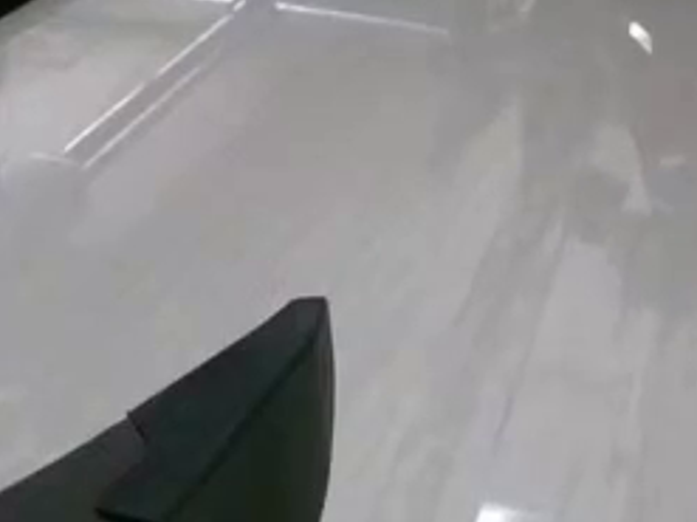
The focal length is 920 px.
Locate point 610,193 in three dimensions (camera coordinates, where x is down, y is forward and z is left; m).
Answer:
(-0.028, 0.363, -0.107)

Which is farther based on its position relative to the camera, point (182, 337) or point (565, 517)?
point (182, 337)

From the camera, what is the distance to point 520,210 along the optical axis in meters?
0.36

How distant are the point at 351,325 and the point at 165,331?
0.06 m

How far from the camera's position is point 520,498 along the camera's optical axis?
25.1 centimetres

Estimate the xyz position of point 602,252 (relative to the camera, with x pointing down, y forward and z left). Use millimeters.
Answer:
(-3, 333, -95)

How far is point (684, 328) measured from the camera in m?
0.30

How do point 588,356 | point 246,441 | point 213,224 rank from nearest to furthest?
point 246,441 → point 588,356 → point 213,224

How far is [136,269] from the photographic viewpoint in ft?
1.11

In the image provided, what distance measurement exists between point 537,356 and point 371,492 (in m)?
0.07

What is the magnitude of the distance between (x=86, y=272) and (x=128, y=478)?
0.29 metres

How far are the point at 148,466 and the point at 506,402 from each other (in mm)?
221

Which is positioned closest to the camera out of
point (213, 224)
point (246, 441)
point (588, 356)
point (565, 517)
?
point (246, 441)

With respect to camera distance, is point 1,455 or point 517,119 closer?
point 1,455

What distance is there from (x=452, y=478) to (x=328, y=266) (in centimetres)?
10.3

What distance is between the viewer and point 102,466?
0.07 m

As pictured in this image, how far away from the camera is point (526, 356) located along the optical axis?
0.961 ft

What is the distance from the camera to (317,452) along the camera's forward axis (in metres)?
0.10

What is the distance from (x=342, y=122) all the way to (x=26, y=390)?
0.613 ft

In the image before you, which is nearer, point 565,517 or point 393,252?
point 565,517

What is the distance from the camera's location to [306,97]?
1.441 feet

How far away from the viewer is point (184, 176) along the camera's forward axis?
389 mm

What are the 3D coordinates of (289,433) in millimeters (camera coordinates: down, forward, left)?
(15, 85, 5)
